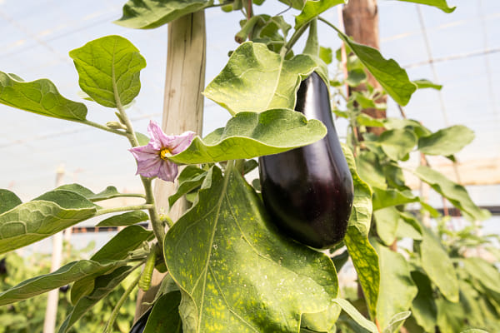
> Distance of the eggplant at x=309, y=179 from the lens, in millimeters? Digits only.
507
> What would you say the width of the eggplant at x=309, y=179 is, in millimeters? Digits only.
90
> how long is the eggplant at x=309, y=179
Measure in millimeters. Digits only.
174
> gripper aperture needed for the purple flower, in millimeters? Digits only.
48
